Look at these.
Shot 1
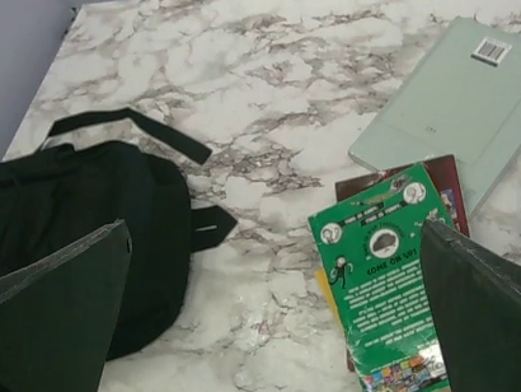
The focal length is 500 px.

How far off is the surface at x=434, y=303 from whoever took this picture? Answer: 13.3 centimeters
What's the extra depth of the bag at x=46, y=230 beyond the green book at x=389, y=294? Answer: 21.9 centimeters
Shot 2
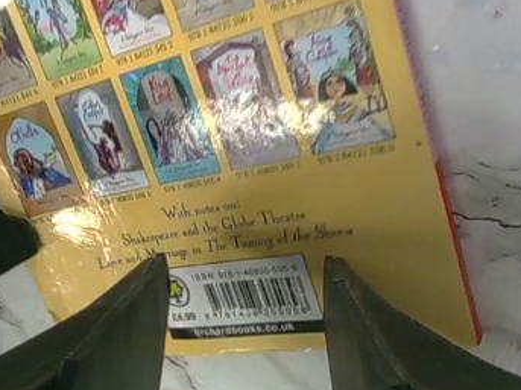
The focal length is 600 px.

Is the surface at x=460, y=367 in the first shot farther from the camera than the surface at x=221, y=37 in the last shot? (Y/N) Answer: N
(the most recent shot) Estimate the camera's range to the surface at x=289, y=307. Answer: 16.4 centimeters
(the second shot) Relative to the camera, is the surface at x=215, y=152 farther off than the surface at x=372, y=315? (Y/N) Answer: Y
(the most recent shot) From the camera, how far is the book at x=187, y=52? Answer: 14.7 centimeters
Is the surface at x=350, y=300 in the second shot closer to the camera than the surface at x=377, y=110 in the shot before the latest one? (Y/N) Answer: Y
